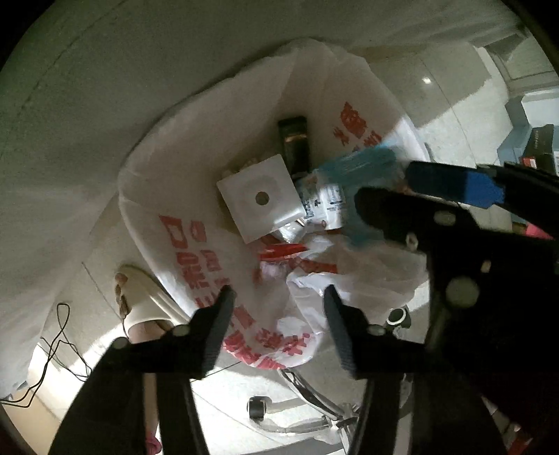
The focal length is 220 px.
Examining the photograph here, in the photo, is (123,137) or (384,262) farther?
(384,262)

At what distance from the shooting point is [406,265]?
16.3 centimetres

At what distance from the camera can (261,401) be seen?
0.42 metres

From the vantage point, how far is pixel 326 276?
7.60 inches

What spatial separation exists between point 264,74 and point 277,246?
21.8cm

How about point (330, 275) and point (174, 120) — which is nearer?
point (174, 120)

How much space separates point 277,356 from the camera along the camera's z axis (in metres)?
0.17

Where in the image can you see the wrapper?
[363,163]

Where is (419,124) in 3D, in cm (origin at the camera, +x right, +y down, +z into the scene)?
(30.0, -23.5, 33.6)

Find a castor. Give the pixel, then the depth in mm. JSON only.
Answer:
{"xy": [258, 408], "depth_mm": 402}

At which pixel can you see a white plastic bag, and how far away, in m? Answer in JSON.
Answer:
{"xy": [181, 196], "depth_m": 0.197}

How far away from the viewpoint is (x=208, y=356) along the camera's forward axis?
0.07 meters

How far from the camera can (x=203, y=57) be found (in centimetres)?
7.4

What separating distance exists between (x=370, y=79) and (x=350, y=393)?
2.143 ft

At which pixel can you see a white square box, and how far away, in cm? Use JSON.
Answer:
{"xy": [259, 197], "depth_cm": 28.8}

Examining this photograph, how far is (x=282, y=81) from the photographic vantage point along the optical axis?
5.51 inches

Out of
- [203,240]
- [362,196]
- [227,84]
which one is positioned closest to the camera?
[362,196]

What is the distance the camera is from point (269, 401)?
438 millimetres

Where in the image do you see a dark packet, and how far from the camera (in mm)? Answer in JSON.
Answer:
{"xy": [296, 144], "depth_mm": 265}

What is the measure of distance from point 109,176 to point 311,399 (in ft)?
1.40

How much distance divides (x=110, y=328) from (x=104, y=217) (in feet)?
0.92

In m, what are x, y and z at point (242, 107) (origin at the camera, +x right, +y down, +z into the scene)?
(-0.029, -0.104, 0.151)

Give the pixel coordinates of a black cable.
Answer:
(52, 350)
